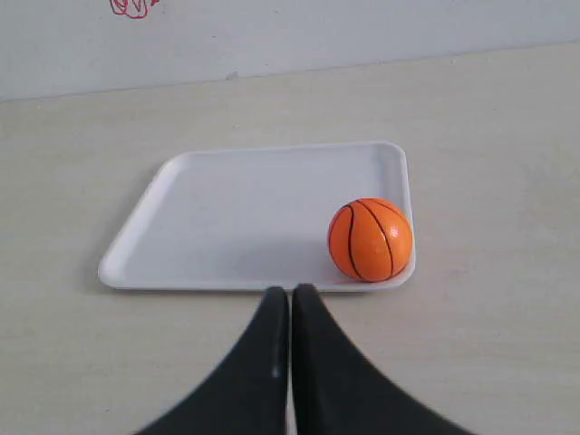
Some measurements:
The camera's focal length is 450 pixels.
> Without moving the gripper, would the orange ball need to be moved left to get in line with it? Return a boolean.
true
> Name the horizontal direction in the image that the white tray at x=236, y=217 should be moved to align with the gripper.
right
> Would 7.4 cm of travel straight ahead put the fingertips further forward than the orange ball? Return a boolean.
false
